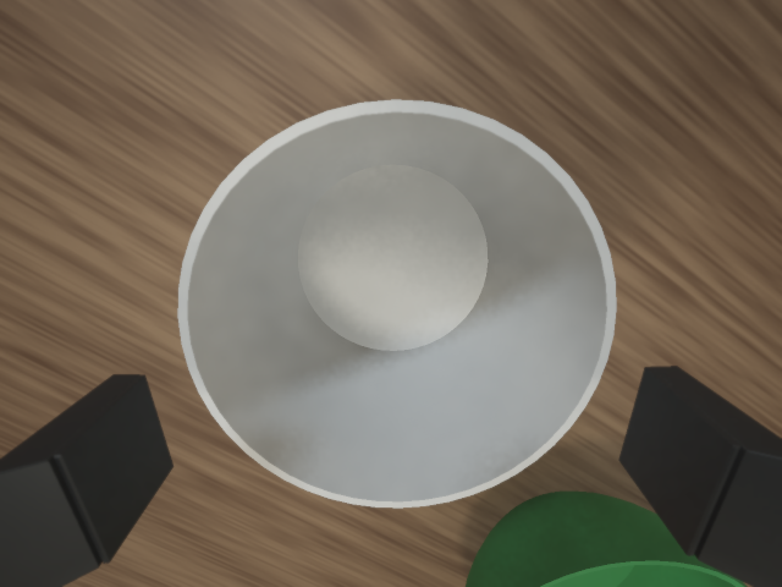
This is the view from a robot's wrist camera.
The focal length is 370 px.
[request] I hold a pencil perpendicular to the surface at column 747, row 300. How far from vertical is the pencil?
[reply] roughly 0°
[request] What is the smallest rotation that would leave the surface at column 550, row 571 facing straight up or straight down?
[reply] roughly 88°
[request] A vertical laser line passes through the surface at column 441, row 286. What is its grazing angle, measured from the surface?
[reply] roughly 90°
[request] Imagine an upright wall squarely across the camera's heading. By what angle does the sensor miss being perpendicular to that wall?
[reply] roughly 18°
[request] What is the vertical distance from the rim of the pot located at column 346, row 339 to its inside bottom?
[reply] roughly 83 millimetres
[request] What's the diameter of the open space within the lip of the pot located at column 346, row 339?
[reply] roughly 107 millimetres
